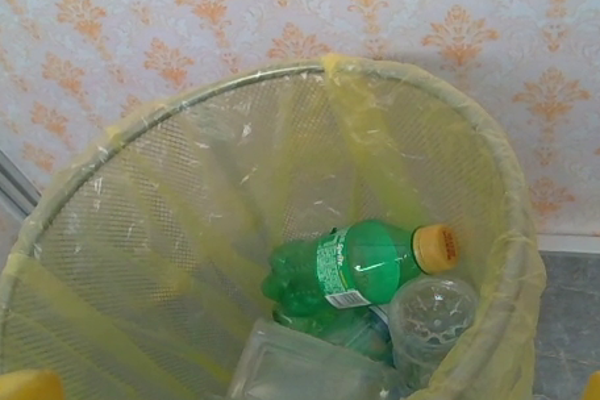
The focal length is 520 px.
<question>Please state where the green bottle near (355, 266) is relative to the camera as three numbers (x, y, z) in centimeters, using axes x right, y down, z forward.</question>
<answer>(2.4, 4.4, 35.1)</answer>
